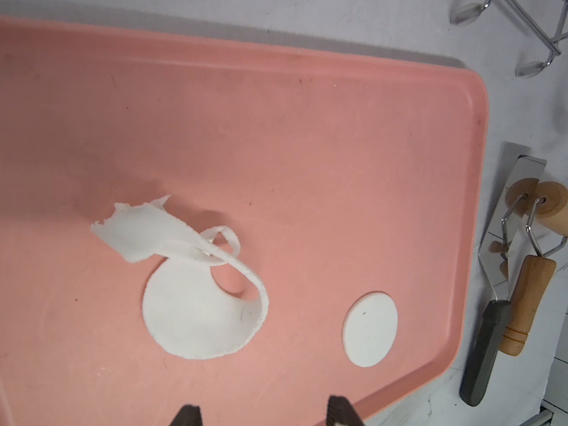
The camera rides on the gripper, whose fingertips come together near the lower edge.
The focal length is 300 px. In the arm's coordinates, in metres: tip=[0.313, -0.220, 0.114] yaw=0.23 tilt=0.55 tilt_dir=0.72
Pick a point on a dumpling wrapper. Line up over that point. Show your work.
Dumpling wrapper: at (202, 324)
Spot straight below the gripper: (171, 305)
Error right in the picture ~ 0.018 m
Error up in the picture ~ -0.015 m
Picture right, in the arm's axes = (cos(yaw), sin(yaw)) = (cos(0.23), sin(0.23)) = (0.974, 0.228)
Picture up, in the arm's axes = (-sin(yaw), cos(yaw)) = (-0.228, 0.974)
Move = error right * picture right + error up * picture up = 0.018 * (0.974, 0.228) + (-0.015) * (-0.228, 0.974) = (0.021, -0.011) m
New position = tip + move = (0.313, -0.220) + (0.021, -0.011) = (0.334, -0.231) m
Distance to move = sqrt(0.021**2 + (-0.011)**2) = 0.024 m
Already lined up (within 0.02 m)? 0.024 >= 0.02, so no
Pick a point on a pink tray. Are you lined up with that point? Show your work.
Pink tray: at (29, 122)
Spot straight below the gripper: (171, 305)
Error right in the picture ~ -0.057 m
Error up in the picture ~ 0.091 m
Picture right, in the arm's axes = (cos(yaw), sin(yaw)) = (cos(0.23), sin(0.23)) = (0.974, 0.228)
Picture up, in the arm's axes = (-sin(yaw), cos(yaw)) = (-0.228, 0.974)
Move = error right * picture right + error up * picture up = -0.057 * (0.974, 0.228) + 0.091 * (-0.228, 0.974) = (-0.076, 0.076) m
New position = tip + move = (0.313, -0.220) + (-0.076, 0.076) = (0.237, -0.144) m
Distance to move = sqrt((-0.076)**2 + 0.076**2) = 0.107 m
Lined up (within 0.02 m)? 0.107 >= 0.02, so no
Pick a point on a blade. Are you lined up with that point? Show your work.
Blade: at (528, 170)
Spot straight below the gripper: (171, 305)
Error right in the picture ~ 0.371 m
Error up in the picture ~ 0.074 m
Picture right, in the arm's axes = (cos(yaw), sin(yaw)) = (cos(0.23), sin(0.23)) = (0.974, 0.228)
Picture up, in the arm's axes = (-sin(yaw), cos(yaw)) = (-0.228, 0.974)
Move = error right * picture right + error up * picture up = 0.371 * (0.974, 0.228) + 0.074 * (-0.228, 0.974) = (0.344, 0.157) m
New position = tip + move = (0.313, -0.220) + (0.344, 0.157) = (0.657, -0.063) m
Distance to move = sqrt(0.344**2 + 0.157**2) = 0.378 m
Lined up (within 0.02 m)? 0.378 >= 0.02, so no
